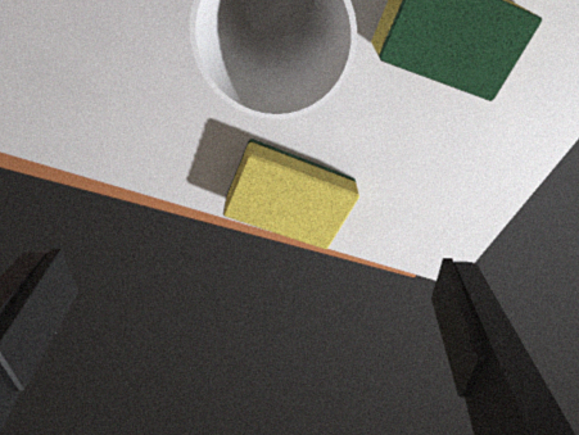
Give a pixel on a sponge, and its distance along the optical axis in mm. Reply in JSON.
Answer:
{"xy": [452, 31], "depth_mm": 297}

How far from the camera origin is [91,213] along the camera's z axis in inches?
56.29

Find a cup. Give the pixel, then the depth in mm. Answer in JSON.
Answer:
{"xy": [272, 31], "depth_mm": 333}

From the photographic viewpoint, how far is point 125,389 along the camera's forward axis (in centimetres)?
197.5

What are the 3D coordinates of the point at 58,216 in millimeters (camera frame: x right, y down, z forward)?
(-703, -1, 1434)

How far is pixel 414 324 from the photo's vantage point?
1.757 metres

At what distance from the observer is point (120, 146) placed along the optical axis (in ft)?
1.282

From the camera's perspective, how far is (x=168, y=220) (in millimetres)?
1447

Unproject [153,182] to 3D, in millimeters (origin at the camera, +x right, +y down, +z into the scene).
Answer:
(-120, -30, 411)

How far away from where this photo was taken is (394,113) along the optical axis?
374 millimetres

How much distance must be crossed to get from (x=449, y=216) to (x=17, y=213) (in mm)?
1392

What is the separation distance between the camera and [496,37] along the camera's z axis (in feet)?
0.983

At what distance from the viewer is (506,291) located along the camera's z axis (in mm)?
1658

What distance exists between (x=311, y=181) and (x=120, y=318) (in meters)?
1.536
